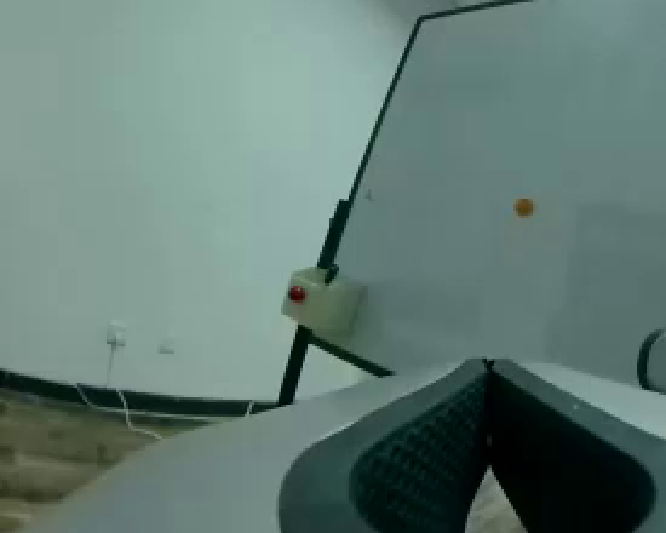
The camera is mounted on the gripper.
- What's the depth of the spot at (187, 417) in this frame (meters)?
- 2.306 m
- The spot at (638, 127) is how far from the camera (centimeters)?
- 43.7 cm
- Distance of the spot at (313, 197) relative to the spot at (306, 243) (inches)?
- 11.2 in
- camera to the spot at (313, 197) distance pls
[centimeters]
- 231.6 cm
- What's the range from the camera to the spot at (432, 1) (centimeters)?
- 237.3 cm
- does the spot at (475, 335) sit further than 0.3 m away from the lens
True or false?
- true
